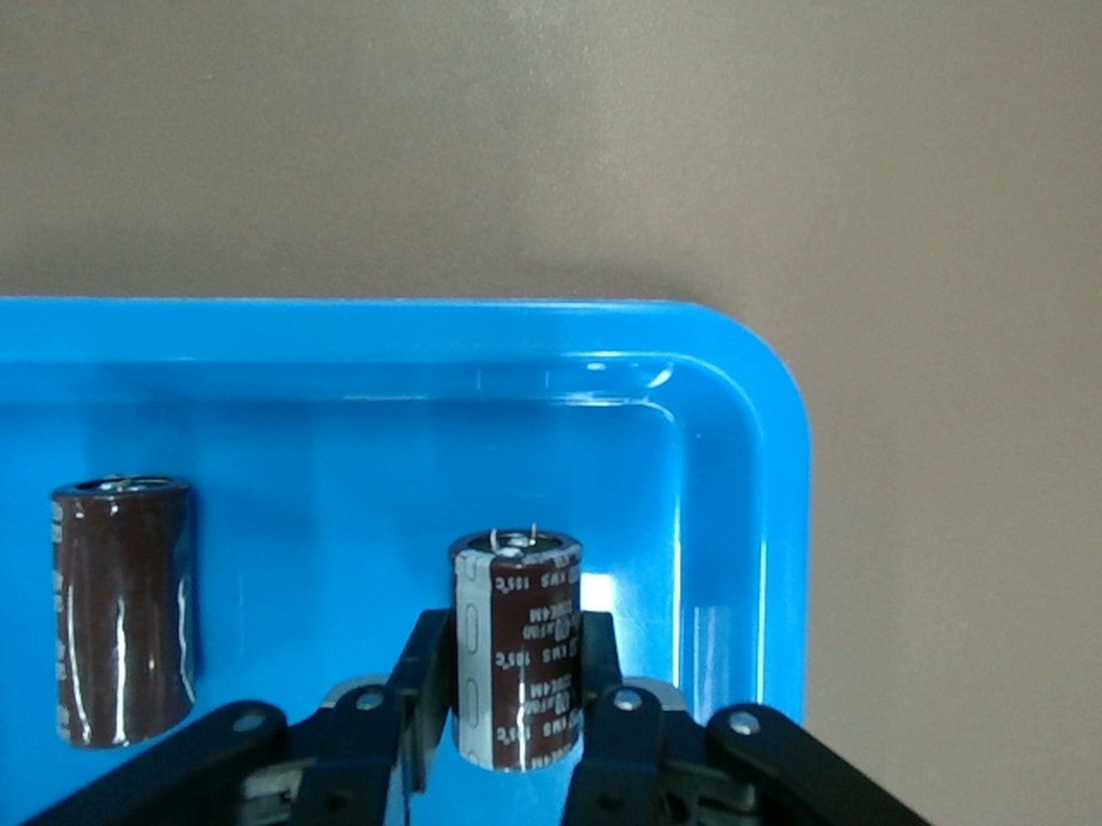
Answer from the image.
The distance from the camera to the electrolytic capacitor comes out to 5.4 inches.
The real-world length of the electrolytic capacitor comes to approximately 2.0 inches.
